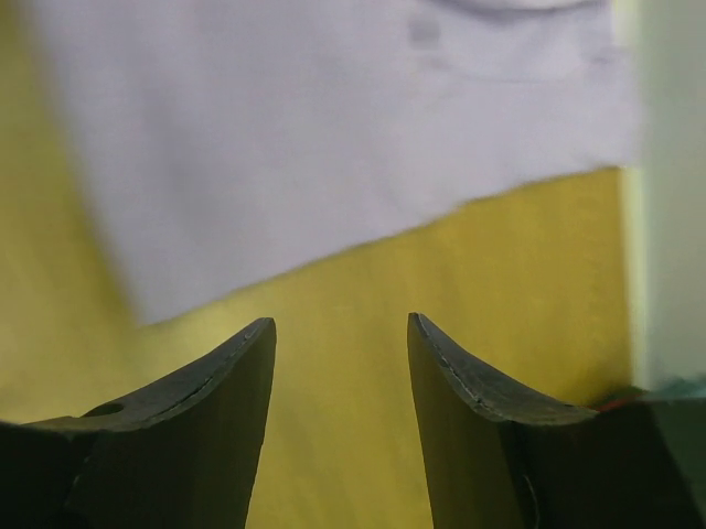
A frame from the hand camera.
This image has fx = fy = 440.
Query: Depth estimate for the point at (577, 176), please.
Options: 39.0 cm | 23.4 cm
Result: 39.0 cm
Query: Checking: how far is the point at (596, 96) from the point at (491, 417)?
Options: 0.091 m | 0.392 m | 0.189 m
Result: 0.392 m
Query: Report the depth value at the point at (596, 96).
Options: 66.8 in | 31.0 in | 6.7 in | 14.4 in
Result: 14.4 in
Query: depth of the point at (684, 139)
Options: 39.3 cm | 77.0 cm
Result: 39.3 cm
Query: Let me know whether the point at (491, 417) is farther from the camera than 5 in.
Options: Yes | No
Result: No
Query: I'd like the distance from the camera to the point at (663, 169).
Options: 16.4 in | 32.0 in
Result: 16.4 in
